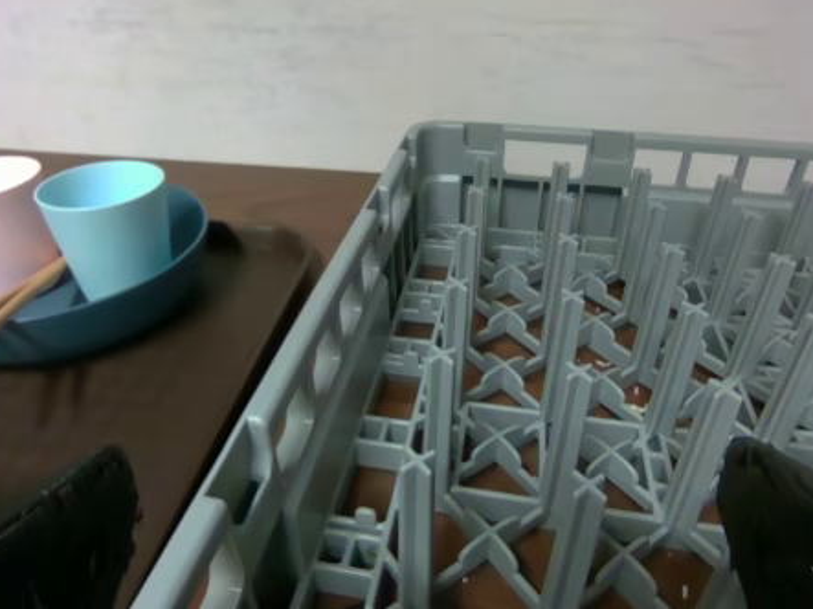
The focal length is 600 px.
1. To approach the pinkish-white cup, should a gripper at the image's centre head right or left in the picture?
Left.
2. Is it false that the pinkish-white cup sits right of the photo's centre?
Yes.
3. Suppose the image is mirrored across its horizontal midline. Is the blue plate near (65, 325) then right or left of centre?
Left.
